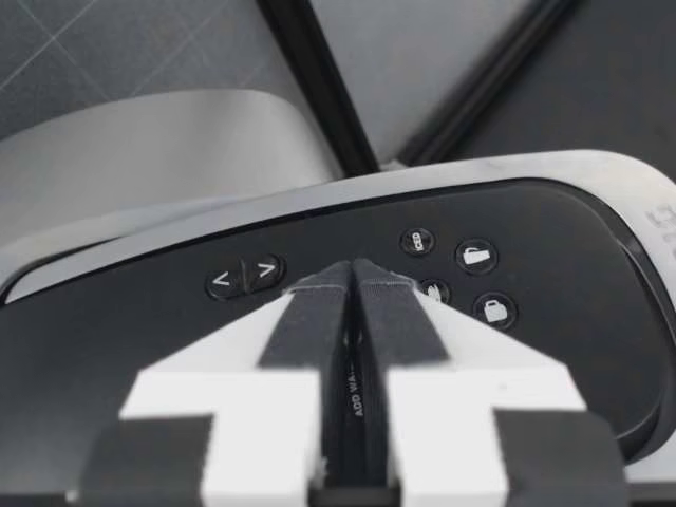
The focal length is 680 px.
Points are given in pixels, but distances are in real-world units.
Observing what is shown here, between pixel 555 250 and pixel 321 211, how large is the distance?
0.188 feet

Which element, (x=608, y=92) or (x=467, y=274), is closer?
(x=467, y=274)

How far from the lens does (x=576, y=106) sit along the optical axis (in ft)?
1.68

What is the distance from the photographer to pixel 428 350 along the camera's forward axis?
0.246 feet

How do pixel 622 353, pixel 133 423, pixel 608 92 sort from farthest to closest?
pixel 608 92
pixel 622 353
pixel 133 423

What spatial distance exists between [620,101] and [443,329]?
1.554 feet

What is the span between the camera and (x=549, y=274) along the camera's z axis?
15.3 centimetres

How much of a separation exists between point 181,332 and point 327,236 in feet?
0.14

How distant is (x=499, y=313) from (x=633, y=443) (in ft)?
0.12

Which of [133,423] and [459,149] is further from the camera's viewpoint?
[459,149]

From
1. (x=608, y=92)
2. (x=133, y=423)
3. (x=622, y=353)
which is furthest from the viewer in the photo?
(x=608, y=92)

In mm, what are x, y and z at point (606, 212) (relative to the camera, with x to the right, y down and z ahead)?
(58, -9, 157)

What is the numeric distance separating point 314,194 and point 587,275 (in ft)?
0.23

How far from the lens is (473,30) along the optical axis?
49.4cm

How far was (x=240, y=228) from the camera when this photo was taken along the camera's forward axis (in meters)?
0.17

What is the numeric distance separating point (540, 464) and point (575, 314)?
98mm

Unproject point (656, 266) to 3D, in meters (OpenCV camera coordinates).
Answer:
(0.066, 0.004, 0.149)

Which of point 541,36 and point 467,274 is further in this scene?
point 541,36

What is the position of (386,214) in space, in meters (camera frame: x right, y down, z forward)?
(0.007, -0.009, 0.166)

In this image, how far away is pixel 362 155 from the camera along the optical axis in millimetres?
339

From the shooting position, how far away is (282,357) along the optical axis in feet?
0.24

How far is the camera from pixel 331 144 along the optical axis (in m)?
0.33

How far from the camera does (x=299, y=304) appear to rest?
0.314ft
